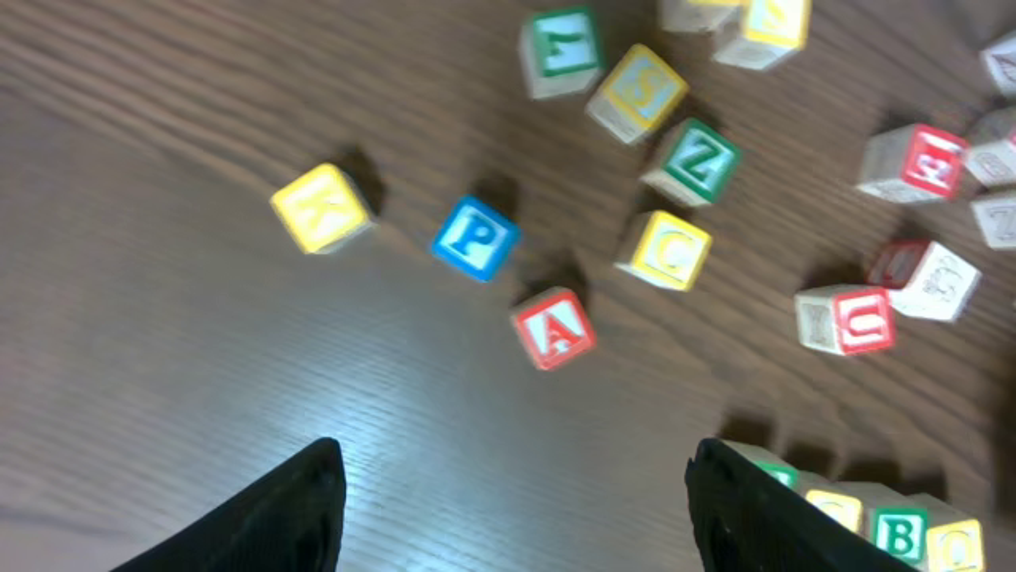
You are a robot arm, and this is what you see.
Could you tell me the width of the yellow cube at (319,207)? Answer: 3.4 cm.
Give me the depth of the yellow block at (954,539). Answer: 26.5 cm.
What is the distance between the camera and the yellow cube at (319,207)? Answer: 22.8 cm.
